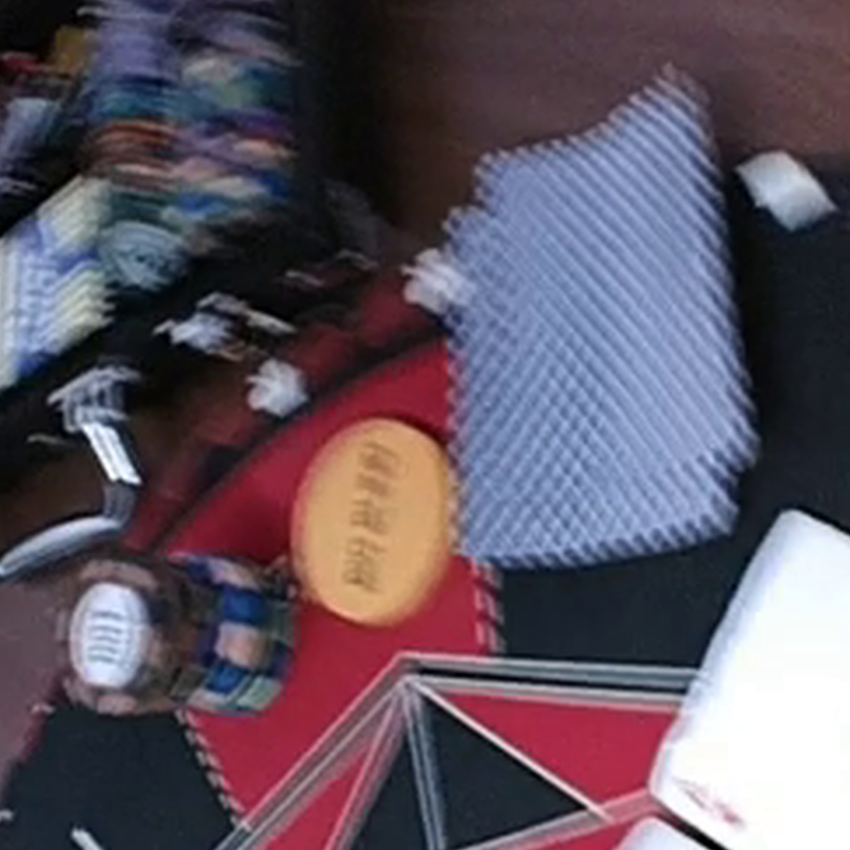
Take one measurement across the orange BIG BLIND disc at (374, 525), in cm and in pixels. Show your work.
Physical size ≈ 5.0 cm
Edge pixels: (374, 421), (374, 624)
Apparent size = 624 - 421 = 203 px
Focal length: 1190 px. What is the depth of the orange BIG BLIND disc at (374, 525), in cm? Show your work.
Distance from the camera = focal length × physical size / apparent size = 1190 × 5.0 / 203 = 29.3 cm
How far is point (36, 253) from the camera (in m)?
0.41
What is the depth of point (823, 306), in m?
0.22
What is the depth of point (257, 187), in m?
0.30
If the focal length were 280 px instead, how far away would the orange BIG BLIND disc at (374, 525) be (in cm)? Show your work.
Distance from the camera = focal length × physical size / apparent size = 280 × 5.0 / 203 = 6.9 cm
